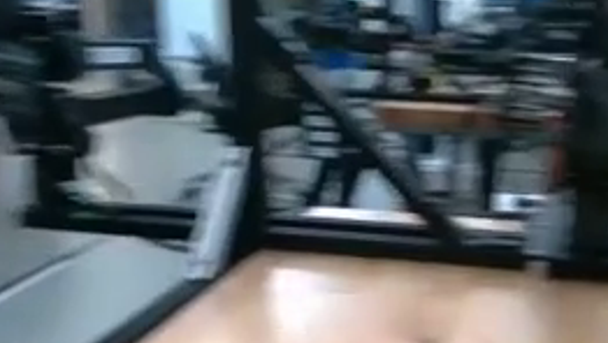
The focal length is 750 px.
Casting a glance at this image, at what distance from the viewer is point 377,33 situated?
2.763m

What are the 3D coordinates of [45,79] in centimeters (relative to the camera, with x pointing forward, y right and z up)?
(83.9, -26.2, 9.1)

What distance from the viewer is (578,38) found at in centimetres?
59.6

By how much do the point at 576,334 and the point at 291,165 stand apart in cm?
37.7

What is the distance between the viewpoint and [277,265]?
75.0cm

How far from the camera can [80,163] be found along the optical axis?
88.2 centimetres

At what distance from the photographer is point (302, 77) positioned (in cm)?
80.1

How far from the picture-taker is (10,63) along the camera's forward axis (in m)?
0.774

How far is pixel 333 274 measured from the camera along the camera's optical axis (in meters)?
0.717

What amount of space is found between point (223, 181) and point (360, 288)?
0.188 m

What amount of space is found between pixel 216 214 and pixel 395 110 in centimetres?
139.7

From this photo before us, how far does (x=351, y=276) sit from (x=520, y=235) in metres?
0.197

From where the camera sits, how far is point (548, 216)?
2.537ft

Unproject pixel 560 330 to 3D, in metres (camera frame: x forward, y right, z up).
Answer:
(0.581, 0.208, -0.128)

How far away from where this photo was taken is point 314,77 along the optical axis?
80.8 centimetres

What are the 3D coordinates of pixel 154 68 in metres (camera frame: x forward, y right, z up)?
(0.982, -0.178, 0.123)
